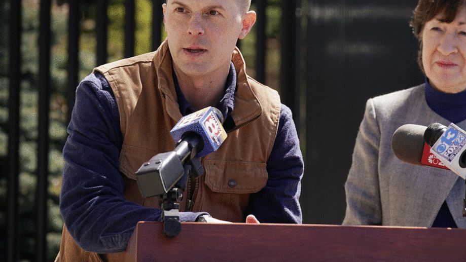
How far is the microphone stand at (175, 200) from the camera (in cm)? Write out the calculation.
Edges: (196, 158), (165, 236)
True size across the view ≈ 18.1 cm
Size in the image = √((196 - 165)² + (236 - 158)²) = 84 px
Focal length ≈ 1900 px
Depth = focal length · true size / size in the image = 1900 · 18.1 / 84 = 409.4 cm
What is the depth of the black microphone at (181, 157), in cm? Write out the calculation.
Edges: (218, 109), (145, 197)
True size across the view ≈ 24.8 cm
Size in the image = √((218 - 145)² + (197 - 109)²) = 114 px
Depth = focal length · true size / size in the image = 1900 · 24.8 / 114 = 413.3 cm
